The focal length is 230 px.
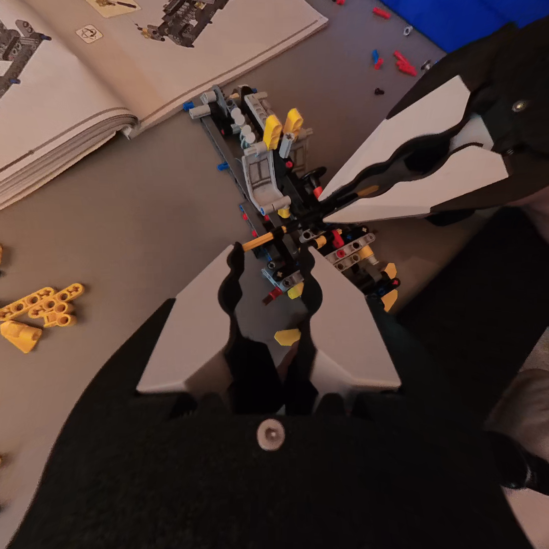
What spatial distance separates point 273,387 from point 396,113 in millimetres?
196

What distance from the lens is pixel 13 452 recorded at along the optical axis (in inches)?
5.08

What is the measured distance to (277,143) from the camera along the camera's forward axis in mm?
158

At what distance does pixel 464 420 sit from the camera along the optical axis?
0.06 metres

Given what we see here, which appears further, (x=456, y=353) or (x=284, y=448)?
(x=456, y=353)

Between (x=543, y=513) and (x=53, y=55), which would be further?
(x=53, y=55)

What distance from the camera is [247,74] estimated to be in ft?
0.75

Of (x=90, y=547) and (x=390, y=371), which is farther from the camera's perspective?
(x=390, y=371)

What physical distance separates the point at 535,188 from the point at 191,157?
0.23m

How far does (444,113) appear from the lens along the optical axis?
134mm

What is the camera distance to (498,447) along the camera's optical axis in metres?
0.17

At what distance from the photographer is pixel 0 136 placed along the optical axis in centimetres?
15.6

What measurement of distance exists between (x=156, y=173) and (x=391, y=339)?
0.656 feet

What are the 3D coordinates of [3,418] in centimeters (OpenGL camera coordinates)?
(-15.5, -8.2, -13.2)

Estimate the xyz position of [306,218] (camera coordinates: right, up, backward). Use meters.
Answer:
(0.021, 0.038, -0.157)

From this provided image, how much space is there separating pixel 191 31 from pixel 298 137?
7.08 inches

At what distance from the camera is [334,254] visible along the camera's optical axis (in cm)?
17.3
